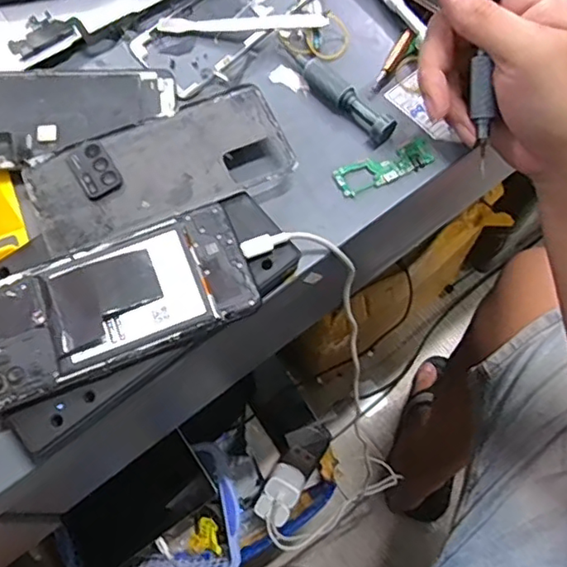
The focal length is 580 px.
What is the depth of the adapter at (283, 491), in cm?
74.3
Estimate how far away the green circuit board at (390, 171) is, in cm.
36.7
